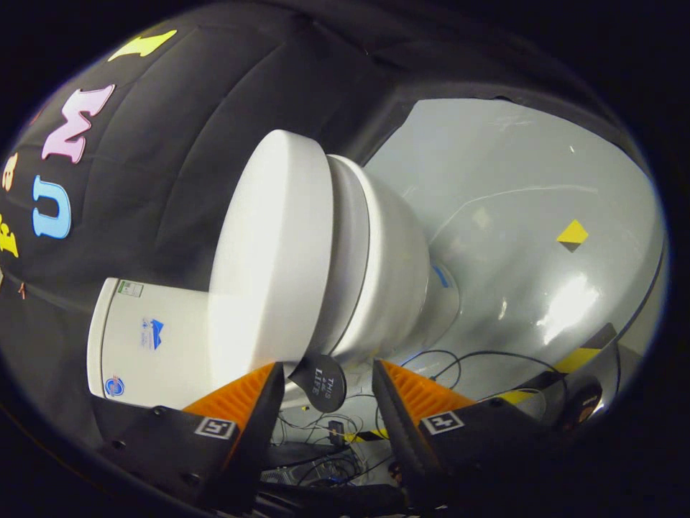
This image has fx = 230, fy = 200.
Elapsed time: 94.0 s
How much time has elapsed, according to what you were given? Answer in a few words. 94.0 s
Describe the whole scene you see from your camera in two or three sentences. A white toilet with its tank stands on a shiny grey floor, in front of dark fabric with colourful letters on it. Two gripper fingers with orange inner parts reach in from the bottom, near a small dark tag with writing. Cables and yellow-and-black tape lie on the floor.
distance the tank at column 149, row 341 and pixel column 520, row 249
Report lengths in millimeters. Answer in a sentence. The segment joining the tank at column 149, row 341 and pixel column 520, row 249 has a length of 801 millimetres.
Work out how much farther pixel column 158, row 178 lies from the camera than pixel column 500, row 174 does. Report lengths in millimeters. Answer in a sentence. How much farther pixel column 158, row 178 is than pixel column 500, row 174 from the camera: 130 millimetres.
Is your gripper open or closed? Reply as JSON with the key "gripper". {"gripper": "open"}
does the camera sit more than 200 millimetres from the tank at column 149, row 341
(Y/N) Y.
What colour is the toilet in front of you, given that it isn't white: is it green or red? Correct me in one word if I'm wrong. White
